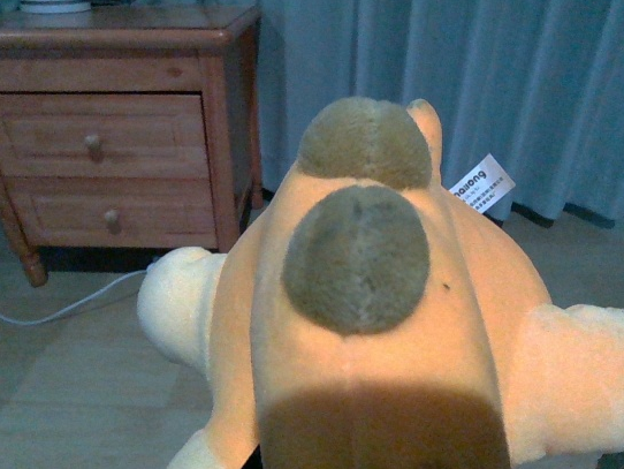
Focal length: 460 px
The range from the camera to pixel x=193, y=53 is 70.7 cm.
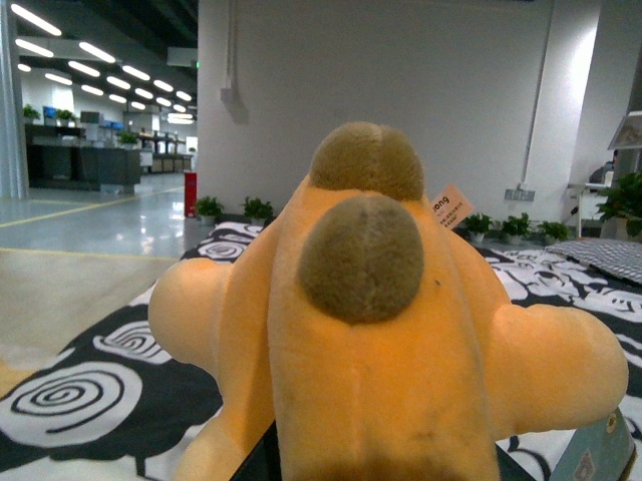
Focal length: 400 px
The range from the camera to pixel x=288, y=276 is 7.4 cm.
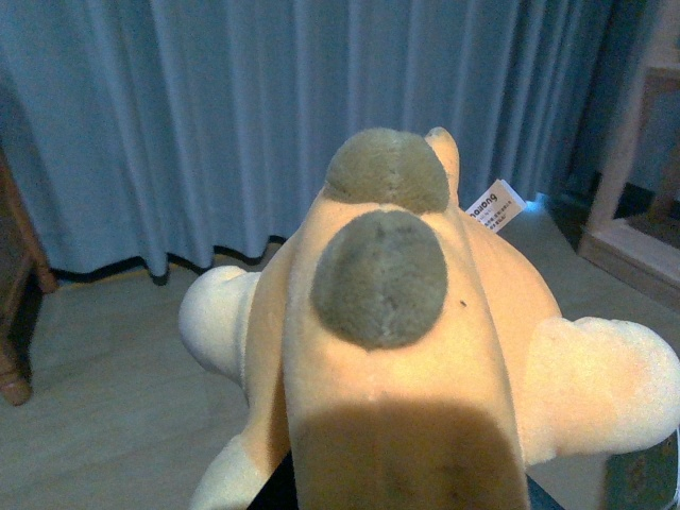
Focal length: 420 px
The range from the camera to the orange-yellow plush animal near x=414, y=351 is 6.7 cm.
